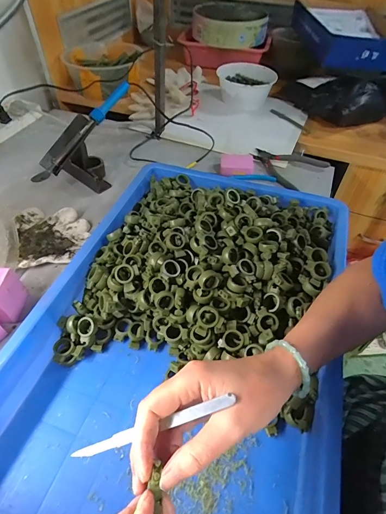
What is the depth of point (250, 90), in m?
0.91
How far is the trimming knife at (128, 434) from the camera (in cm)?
24.6
